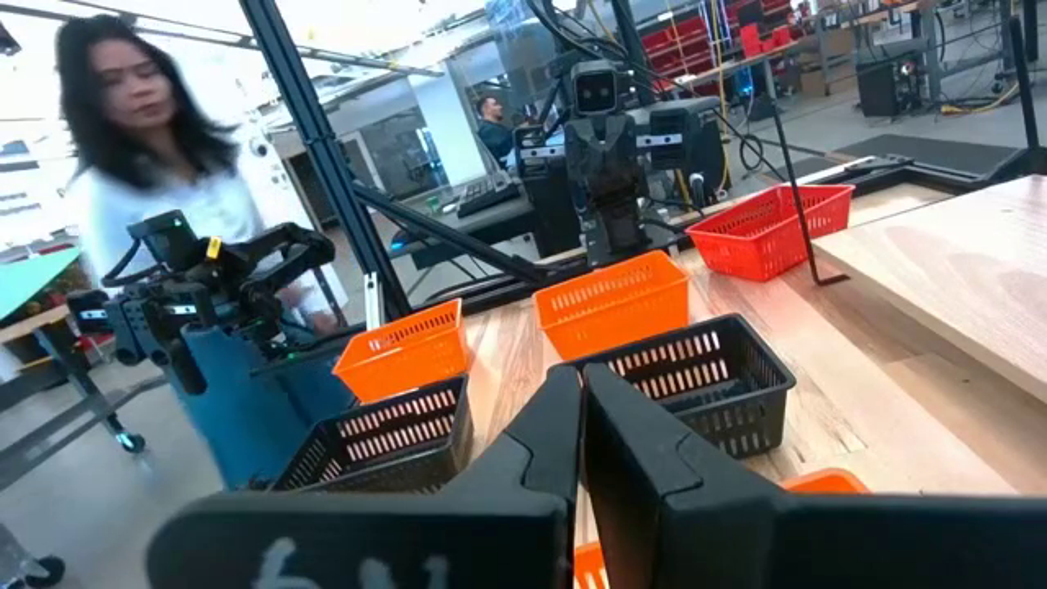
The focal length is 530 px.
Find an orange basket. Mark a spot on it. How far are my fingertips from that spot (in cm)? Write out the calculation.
Where the fingertips would meet: pixel (583, 386), depth ≈ 10.9 cm
Orange basket: pixel (404, 354), depth ≈ 61.4 cm
Forward = object depth − fingertip depth = 61.4 − 10.9 = 50.5 cm
Right of the fingertips ≈ -15.7 cm
Down from the fingertips ≈ 4.9 cm
Distance = √(forward² + right² + down²) = √(50.5² + (-15.7)² + 4.9²) = 53.1 cm
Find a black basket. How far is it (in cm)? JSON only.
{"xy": [383, 442], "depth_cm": 49.2}
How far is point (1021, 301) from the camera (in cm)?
29.6
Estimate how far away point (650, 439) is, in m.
0.072
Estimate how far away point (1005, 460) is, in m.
0.262
